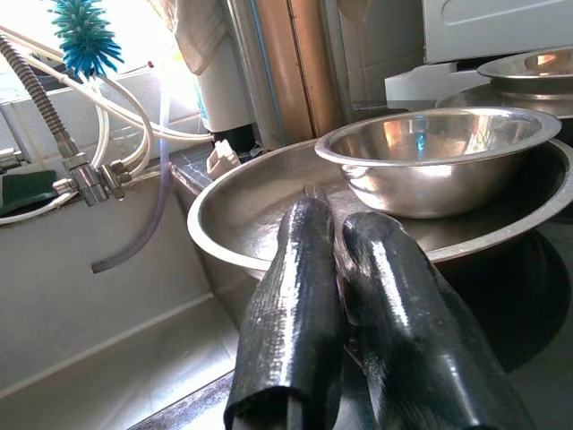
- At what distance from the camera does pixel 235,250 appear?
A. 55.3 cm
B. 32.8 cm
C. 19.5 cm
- C
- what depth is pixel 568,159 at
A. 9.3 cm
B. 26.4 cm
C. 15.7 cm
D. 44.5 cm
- C
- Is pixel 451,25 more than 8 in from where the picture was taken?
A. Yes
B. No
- A
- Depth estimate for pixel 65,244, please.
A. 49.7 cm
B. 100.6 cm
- A
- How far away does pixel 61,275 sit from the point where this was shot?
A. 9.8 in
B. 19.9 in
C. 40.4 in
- B
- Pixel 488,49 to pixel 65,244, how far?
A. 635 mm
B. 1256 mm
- A
